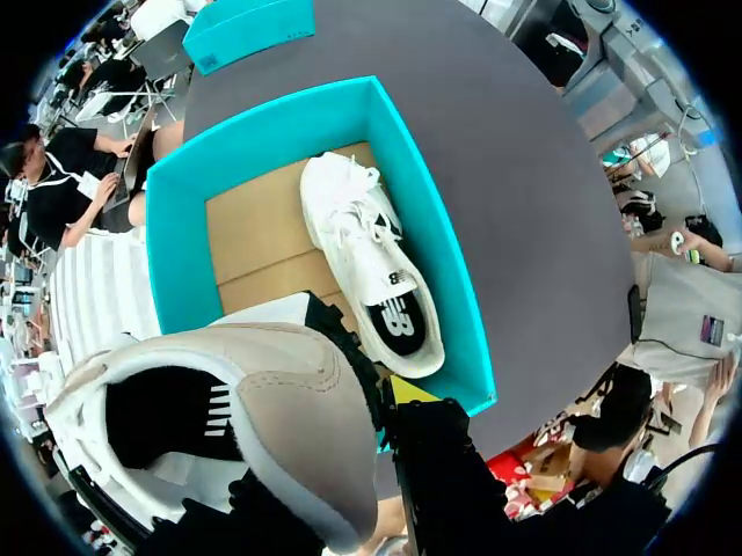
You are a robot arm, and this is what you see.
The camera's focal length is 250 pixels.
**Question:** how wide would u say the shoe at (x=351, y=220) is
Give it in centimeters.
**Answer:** 7.0 centimeters.

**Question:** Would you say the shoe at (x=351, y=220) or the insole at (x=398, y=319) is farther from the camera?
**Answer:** The insole.

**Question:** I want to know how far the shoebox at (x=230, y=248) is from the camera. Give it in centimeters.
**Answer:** 31.8 centimeters.

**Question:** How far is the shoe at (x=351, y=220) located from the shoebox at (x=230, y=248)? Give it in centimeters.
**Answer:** 20.1 centimeters.

